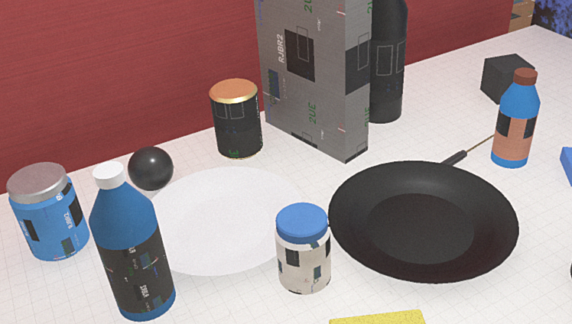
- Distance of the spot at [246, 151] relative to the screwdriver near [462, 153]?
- 330 mm
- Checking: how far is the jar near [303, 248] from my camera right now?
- 620 mm
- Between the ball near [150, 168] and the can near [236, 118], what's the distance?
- 148 mm
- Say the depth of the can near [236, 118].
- 855 mm
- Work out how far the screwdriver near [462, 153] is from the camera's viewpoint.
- 858 mm
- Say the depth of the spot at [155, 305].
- 643 mm
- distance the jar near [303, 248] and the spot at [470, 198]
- 284 mm
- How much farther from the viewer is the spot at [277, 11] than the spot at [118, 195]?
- 264 mm
